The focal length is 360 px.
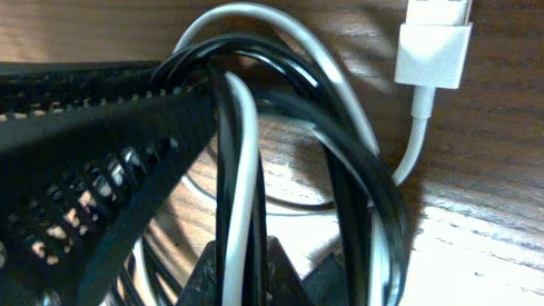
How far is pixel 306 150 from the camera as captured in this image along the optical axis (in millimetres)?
109

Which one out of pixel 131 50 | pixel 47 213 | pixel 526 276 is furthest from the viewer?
pixel 131 50

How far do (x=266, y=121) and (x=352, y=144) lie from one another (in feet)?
0.10

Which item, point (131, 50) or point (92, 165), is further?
point (131, 50)

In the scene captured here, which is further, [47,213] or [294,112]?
[294,112]

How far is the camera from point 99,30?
13.2 centimetres

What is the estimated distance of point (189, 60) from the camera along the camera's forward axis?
0.345 feet

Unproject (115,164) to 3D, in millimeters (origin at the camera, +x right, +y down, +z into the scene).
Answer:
(-35, 2, 77)

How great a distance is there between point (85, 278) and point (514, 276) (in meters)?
0.10

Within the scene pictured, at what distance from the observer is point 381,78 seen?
9.2 centimetres

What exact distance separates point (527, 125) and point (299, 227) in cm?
6.7

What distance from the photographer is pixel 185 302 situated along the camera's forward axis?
0.212 feet

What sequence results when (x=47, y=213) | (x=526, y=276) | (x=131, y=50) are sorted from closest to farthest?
(x=47, y=213) → (x=526, y=276) → (x=131, y=50)

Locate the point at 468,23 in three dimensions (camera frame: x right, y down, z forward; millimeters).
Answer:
(41, -27, 79)

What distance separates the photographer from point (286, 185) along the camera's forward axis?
11.7 cm

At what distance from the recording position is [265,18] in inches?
3.81

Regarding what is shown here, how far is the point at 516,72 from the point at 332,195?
0.05 meters

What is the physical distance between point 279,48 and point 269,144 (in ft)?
0.10

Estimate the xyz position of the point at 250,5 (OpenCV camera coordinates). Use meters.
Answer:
(-0.006, -0.040, 0.097)

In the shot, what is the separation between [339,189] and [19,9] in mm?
161

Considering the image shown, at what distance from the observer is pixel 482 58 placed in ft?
0.27

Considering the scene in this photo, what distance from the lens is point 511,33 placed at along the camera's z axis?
0.08m

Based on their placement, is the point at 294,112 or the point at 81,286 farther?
the point at 294,112
